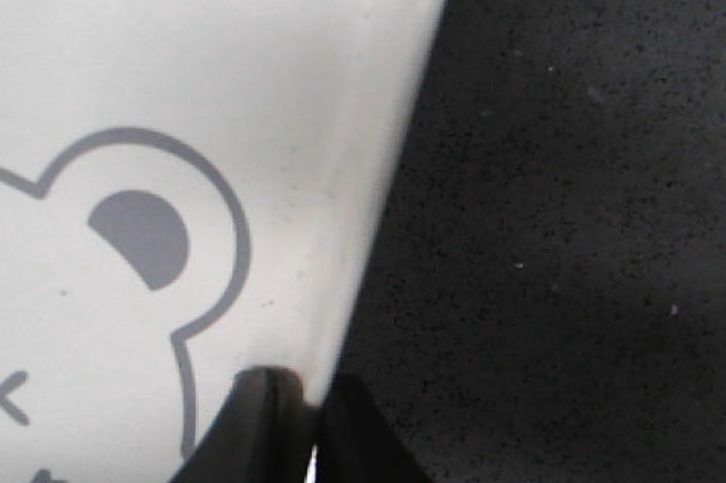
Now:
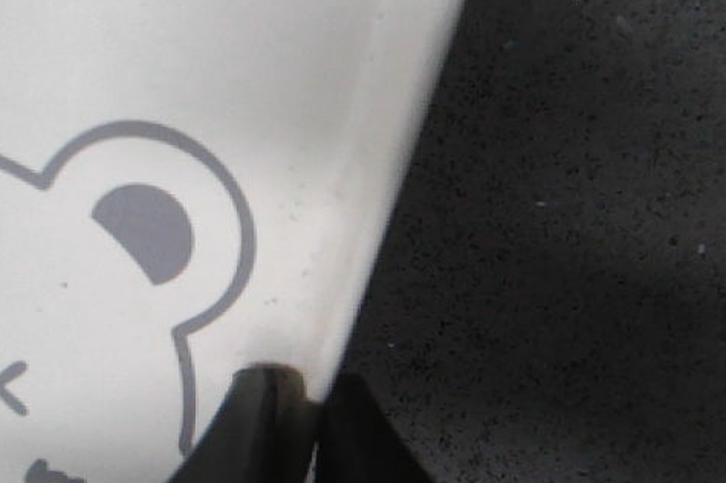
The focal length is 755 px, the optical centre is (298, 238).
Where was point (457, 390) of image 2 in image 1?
[440, 448]
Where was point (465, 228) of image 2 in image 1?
[446, 288]
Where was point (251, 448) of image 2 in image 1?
on the gripper
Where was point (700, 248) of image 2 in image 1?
[673, 309]
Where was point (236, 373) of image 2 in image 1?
moved
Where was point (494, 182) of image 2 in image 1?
[474, 244]
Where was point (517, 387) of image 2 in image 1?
[499, 446]
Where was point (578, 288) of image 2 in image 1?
[557, 347]
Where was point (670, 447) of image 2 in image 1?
out of view
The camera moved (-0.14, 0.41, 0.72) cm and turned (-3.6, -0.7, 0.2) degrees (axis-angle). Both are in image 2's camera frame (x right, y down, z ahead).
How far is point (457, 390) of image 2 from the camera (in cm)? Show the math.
Match in image 1: (440, 448)
Lens distortion: small
With the camera's turn undone = (440, 448) rotated by (3.6, 0.7, -0.2) degrees = (448, 398)
Parallax in x = 448 - 457 = -9 px, too small to triangulate
Depth ≈ 24.8 cm
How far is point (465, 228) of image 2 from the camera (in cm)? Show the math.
Match in image 1: (446, 288)
Lens distortion: small
With the camera's turn undone = (446, 288) rotated by (3.6, 0.7, -0.2) degrees = (455, 240)
Parallax in y = 240 - 228 = 12 px
Pixels from centre = 240 - 238 = 2 px
Depth = (focal length × move down - pixels from centre × move ahead) / parallax = (755 × 0.41 - 2 × 0.72) / 12 = (309.55 - 1.44) / 12 = 308.11 / 12 = 25.7 cm
